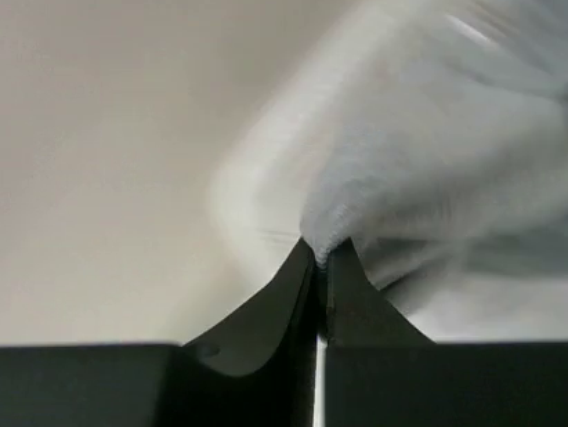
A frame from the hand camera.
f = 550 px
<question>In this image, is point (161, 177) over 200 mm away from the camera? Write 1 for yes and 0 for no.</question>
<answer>1</answer>
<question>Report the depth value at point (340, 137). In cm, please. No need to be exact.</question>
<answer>41 cm</answer>
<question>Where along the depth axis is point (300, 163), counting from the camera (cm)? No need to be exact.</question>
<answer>43 cm</answer>
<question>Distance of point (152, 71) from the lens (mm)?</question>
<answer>359 mm</answer>
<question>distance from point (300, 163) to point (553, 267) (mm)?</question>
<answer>200 mm</answer>
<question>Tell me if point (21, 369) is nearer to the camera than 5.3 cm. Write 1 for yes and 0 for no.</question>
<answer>1</answer>
